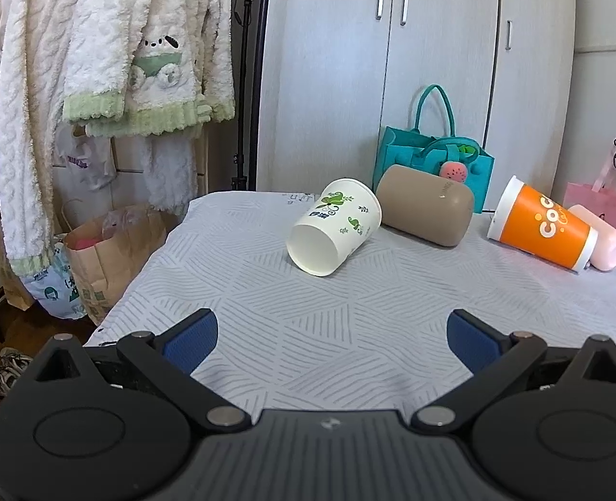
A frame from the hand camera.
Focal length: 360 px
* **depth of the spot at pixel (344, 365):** 21.8 cm
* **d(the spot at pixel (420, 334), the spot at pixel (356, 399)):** 8.5 cm
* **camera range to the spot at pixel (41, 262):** 66.8 cm
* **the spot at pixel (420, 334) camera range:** 25.2 cm
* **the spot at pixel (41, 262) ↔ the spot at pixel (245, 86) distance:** 81.7 cm
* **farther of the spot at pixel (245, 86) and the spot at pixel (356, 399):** The spot at pixel (245, 86)
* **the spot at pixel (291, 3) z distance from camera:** 79.5 cm
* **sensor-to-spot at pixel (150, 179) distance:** 93.6 cm
